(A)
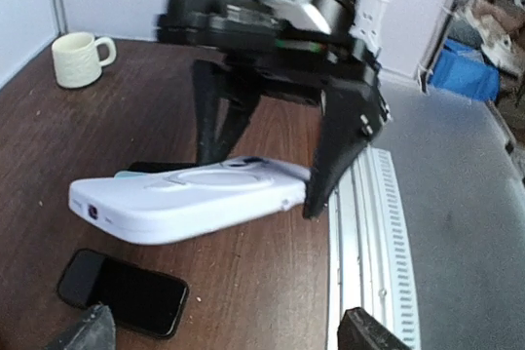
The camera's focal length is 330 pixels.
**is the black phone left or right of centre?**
left

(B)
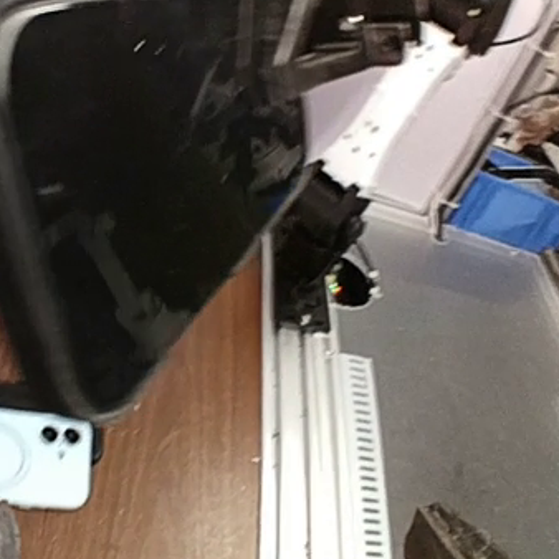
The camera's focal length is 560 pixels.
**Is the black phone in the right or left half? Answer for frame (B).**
left

